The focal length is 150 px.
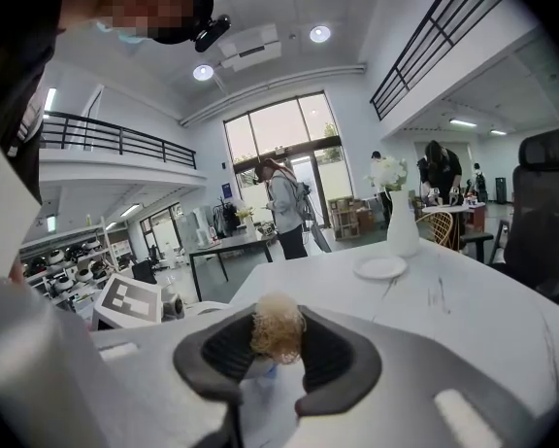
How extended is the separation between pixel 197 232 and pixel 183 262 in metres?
1.675

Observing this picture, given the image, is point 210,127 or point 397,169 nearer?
point 397,169

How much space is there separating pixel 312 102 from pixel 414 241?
5195mm

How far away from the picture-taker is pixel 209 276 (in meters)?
2.899

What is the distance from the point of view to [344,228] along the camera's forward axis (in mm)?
2943

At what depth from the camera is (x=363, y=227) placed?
10.324 feet

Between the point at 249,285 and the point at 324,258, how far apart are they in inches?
11.35

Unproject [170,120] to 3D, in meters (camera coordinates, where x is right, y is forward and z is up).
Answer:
(-3.365, 3.420, 3.270)

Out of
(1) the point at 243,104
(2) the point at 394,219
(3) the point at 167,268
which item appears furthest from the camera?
(3) the point at 167,268

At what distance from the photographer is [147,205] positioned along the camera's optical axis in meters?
4.700

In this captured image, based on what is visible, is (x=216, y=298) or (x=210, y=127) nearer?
(x=216, y=298)

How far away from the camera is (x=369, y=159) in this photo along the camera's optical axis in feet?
11.687

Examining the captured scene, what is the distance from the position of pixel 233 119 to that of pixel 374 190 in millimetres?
4874

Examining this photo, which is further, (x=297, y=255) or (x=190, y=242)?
(x=190, y=242)

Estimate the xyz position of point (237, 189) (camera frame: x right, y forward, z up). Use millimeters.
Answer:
(-1303, 4409, 1059)

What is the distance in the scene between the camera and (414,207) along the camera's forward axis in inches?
130.60

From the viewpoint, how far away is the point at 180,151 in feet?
12.456

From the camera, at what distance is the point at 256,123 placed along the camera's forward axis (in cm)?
414.3

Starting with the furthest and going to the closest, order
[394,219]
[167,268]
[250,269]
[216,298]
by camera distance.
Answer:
[167,268] > [250,269] > [216,298] > [394,219]

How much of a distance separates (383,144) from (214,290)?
17.772 ft

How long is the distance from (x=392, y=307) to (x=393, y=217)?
0.278 metres

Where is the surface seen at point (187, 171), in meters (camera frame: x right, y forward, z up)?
(-2.646, 3.755, 1.544)

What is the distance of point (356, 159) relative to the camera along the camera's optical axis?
11.949ft
